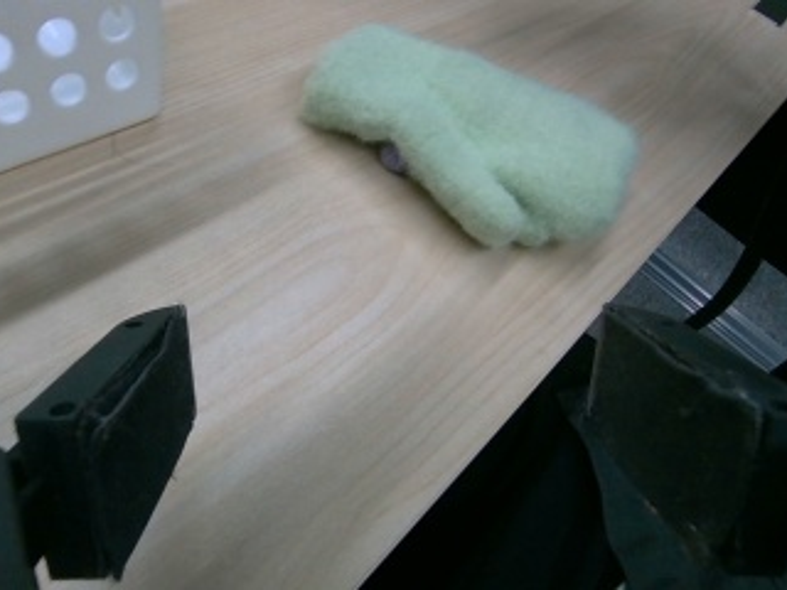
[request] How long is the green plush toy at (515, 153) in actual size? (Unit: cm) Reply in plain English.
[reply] The longest side of the green plush toy at (515, 153) is approximately 10.9 cm.
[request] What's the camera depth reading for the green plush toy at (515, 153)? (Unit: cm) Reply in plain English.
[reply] The range from the camera to the green plush toy at (515, 153) is 17.2 cm.
